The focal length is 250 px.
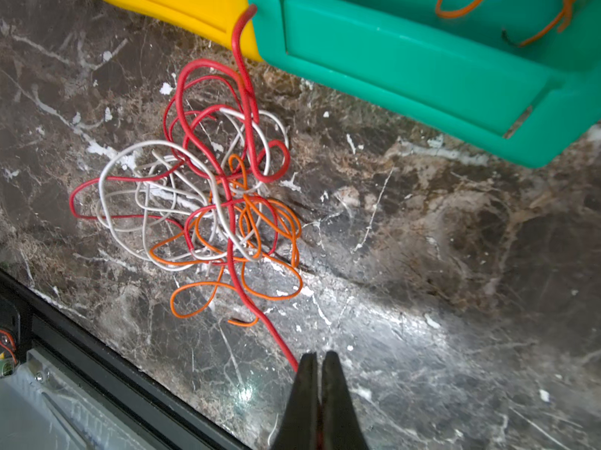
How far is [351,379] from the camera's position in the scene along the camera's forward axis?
152 millimetres

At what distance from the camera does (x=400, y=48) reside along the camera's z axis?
82 millimetres

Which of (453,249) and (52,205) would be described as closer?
(453,249)

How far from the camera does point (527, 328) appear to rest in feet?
0.366

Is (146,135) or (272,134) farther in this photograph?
(146,135)

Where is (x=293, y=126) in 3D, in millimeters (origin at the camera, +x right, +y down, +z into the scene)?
(-3, -54, 147)

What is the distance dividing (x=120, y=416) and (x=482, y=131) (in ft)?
1.133

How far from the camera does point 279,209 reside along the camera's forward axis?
0.512ft

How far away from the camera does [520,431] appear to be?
11.8cm

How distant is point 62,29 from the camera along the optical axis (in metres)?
0.217

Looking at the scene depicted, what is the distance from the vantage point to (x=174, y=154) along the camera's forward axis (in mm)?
183

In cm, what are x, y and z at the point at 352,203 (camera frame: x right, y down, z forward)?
(2.9, -1.1, 13.8)

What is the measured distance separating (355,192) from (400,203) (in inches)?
0.96

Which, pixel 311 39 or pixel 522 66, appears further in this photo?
pixel 311 39

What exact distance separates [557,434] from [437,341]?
0.211 ft

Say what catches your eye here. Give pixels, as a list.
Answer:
- red cable (269, 329)

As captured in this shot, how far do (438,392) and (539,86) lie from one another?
0.454ft

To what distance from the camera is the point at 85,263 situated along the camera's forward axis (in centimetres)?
24.7
